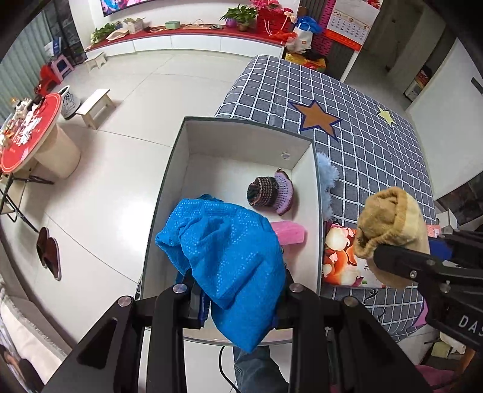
**Question:** Compared to 6.9 cm, is the blue cloth at (223, 257) wider?
[A] Yes
[B] No
**Answer:** B

**Question:** Tell which is farther away: the white box at (312, 193) or the blue cloth at (223, 257).
[A] the white box
[B] the blue cloth
**Answer:** A

**Question:** Depth estimate for the grey checked bed cover at (362, 127), please.
[A] 42.0 cm
[B] 83.2 cm
**Answer:** A

